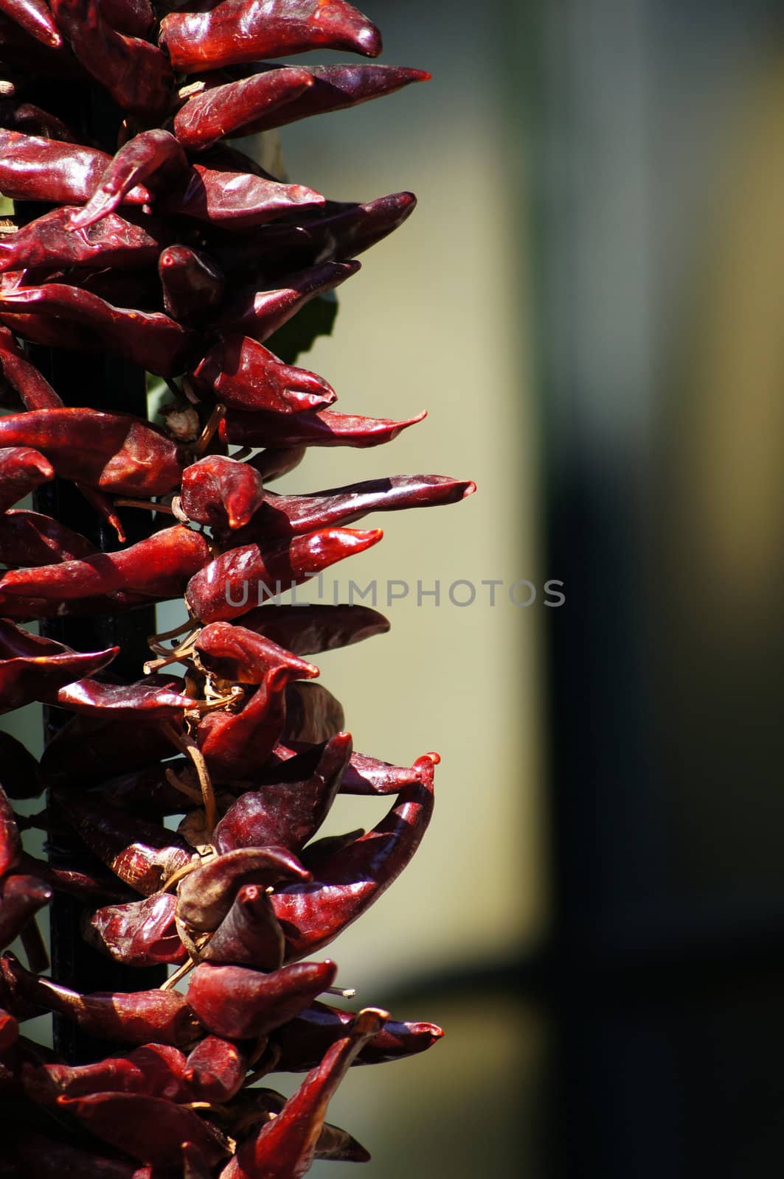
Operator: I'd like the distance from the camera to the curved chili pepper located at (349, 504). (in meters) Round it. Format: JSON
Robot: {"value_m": 0.49}
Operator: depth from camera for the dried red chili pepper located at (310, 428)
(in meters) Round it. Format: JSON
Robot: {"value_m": 0.50}
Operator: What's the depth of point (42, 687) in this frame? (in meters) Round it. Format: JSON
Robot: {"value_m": 0.48}
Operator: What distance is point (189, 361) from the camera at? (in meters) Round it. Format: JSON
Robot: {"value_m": 0.51}
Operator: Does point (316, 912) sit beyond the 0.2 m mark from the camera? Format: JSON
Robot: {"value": true}
